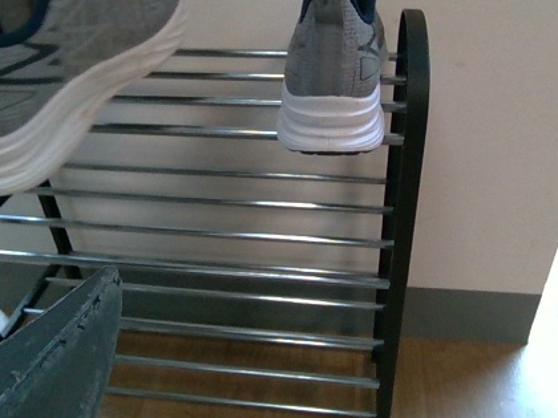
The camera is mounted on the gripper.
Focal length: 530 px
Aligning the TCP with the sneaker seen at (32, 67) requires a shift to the left.
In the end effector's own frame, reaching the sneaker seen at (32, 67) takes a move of 16.2 cm left, 3.2 cm down and 21.5 cm forward.
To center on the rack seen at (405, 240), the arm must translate right.
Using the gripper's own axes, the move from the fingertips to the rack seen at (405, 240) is 9.0 cm right, 23.3 cm down and 31.2 cm forward.
